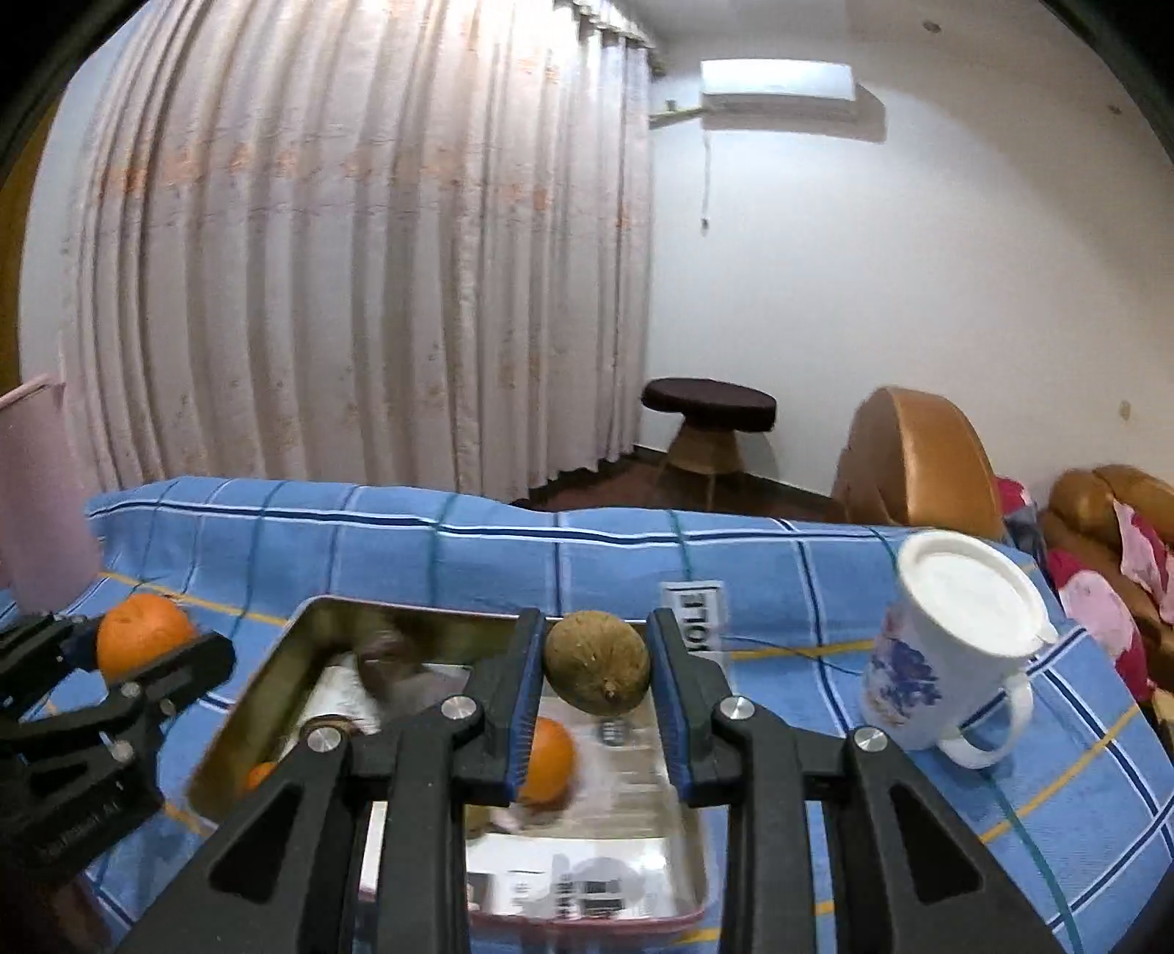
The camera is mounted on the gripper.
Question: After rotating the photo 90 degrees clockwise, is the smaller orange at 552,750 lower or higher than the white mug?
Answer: higher

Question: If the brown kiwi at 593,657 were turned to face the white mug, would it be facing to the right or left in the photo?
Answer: right

